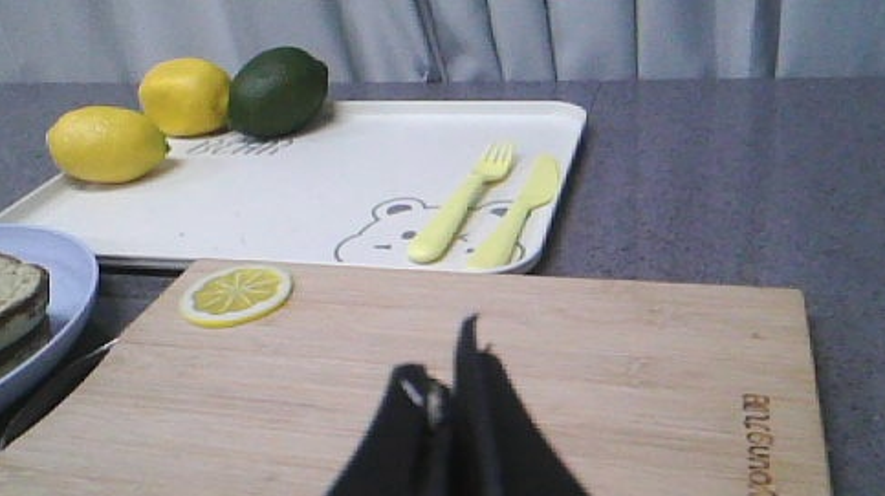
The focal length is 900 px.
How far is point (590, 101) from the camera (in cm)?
75.0
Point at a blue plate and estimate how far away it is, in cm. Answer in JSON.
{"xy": [74, 268], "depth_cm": 52.4}
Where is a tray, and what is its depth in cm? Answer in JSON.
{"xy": [338, 193], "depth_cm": 62.7}
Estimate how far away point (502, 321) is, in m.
0.435
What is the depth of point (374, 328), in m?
0.440
